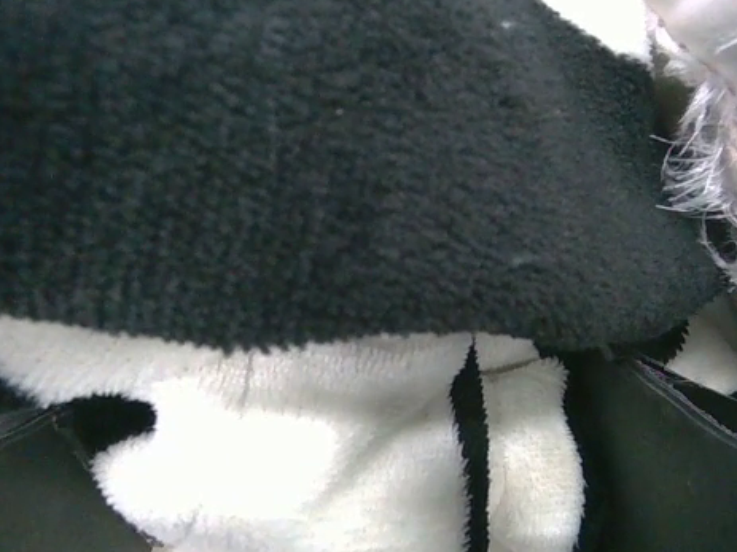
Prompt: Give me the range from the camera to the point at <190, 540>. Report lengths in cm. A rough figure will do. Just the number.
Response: 9

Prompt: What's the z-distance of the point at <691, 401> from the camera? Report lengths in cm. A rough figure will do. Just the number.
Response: 9

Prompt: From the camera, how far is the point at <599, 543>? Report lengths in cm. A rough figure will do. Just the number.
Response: 10

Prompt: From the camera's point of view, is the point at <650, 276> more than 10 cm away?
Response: No.

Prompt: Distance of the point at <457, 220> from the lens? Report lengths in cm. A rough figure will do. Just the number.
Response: 7

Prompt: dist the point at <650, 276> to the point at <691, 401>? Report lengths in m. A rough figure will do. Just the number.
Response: 0.02

